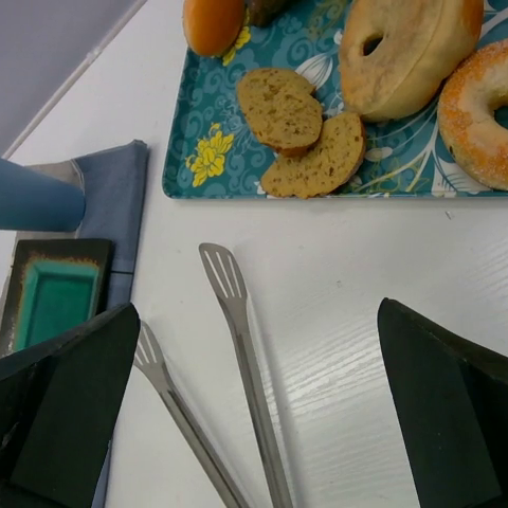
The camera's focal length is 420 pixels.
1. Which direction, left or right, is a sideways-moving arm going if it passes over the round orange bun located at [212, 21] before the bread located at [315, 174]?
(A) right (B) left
A
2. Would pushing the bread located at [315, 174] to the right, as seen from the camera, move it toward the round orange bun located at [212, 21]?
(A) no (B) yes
A
